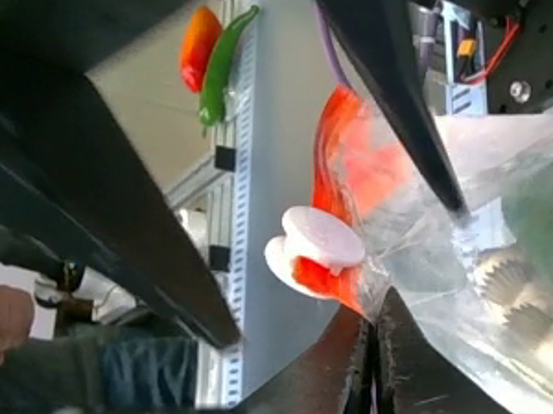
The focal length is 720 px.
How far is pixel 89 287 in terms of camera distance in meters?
1.06

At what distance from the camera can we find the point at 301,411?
84 millimetres

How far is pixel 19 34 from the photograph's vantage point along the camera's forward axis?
0.555ft

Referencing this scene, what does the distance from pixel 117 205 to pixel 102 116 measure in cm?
2.6

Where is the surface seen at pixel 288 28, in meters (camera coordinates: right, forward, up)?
(0.015, 0.813, 0.199)

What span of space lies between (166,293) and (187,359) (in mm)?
892

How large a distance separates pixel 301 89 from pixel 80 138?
59.6cm

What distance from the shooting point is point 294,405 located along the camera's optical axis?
8.7cm

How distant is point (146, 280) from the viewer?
166 mm

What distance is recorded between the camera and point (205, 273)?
18.4 cm

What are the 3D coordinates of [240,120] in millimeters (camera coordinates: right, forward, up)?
(-41, 890, 105)

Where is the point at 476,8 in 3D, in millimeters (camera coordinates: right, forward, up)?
(134, 470, 133)

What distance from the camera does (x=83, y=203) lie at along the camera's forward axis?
15.9 cm

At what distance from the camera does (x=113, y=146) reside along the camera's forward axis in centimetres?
17.8

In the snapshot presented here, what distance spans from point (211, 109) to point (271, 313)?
31.4cm

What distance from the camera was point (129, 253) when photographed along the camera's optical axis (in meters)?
0.17

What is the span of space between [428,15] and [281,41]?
28.8cm
